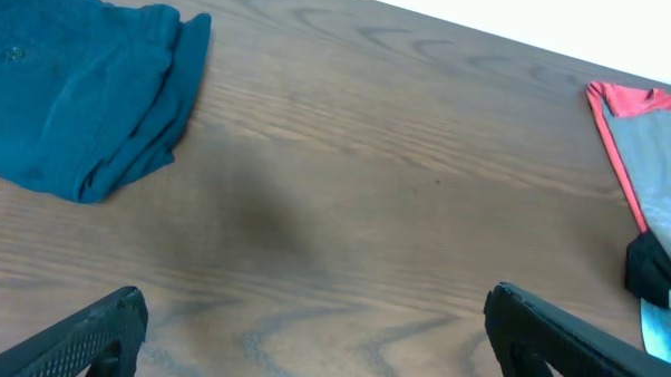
> What distance along the pointing axis separates the jaws from the cloth seen at (80,68)?
(A) 19 cm
(B) 30 cm
B
> how far should the hand go to the side and up or down to be in front of the cloth seen at (80,68)
(A) right by 24 cm, then up by 1 cm
(B) left by 24 cm, then up by 1 cm
B
